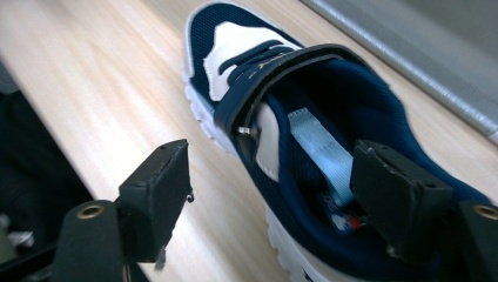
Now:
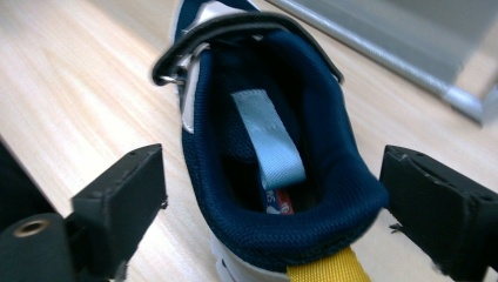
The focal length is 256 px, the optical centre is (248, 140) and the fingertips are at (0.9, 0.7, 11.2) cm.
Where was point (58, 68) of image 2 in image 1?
[104, 64]
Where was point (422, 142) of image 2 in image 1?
[466, 179]
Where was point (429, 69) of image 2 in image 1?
[479, 106]
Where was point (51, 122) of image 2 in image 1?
[96, 118]
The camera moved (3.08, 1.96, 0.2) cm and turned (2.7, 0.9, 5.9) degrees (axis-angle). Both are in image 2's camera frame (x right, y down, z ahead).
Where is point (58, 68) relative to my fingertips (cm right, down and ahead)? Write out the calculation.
Same point in image 1: (104, 64)
Lens distortion: small
Without the rotation = (104, 64) rotated by (-2.7, -0.9, -5.9) degrees = (94, 92)
Shift in x = 94 - 58 = 36 px
Pixels from centre = 94 - 248 = -154 px
Depth = (focal length * move right - pixels from centre * move ahead) / shift = (256 * 3.08 - (-154) * 0.2) / 36 = (788.48 - (-30.8)) / 36 = 819.28 / 36 = 22.8 cm
Right of the camera ~ -17.1 cm
Down from the camera ~ -6.5 cm
From the fingertips = (right, down, depth) - fingertips = (-17.1, -6.5, 22.8) - (0.9, 0.7, 11.2) = (-18.0, -7.2, 11.6) cm
Between the fingers? no
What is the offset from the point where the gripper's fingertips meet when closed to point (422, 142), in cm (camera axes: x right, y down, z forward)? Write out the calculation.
Same point in image 1: (466, 179)
Lens distortion: small
Without the rotation = (466, 179) rotated by (-2.7, -0.9, -5.9) degrees = (464, 168)
Shift in x = 464 - 422 = 42 px
Pixels from centre = 464 - 248 = 216 px
Depth = (focal length * move right - pixels from centre * move ahead) / shift = (256 * 3.08 - 216 * 0.2) / 42 = (788.48 - 43.2) / 42 = 745.28 / 42 = 17.7 cm
Right of the camera = (x - centre x) * depth / focal length = (422 - 248) * 17.7 / 256 = 12.0 cm
Down from the camera = (y - centre y) * depth / focal length = (142 - 140) * 17.7 / 256 = 0.1 cm
From the fingertips = (right, down, depth) - fingertips = (12.0, 0.1, 17.7) - (0.9, 0.7, 11.2) = (11.1, -0.6, 6.5) cm
Between the fingers? no
